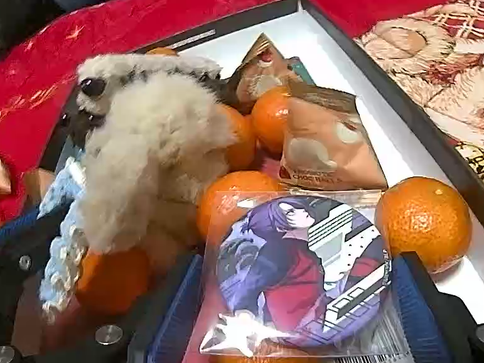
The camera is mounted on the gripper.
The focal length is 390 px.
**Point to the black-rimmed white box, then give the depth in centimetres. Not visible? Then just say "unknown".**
(429, 134), 16.1 centimetres

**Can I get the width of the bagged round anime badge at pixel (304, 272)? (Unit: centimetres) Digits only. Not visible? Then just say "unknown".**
5.5

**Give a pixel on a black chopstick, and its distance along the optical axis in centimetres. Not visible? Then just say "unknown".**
unknown

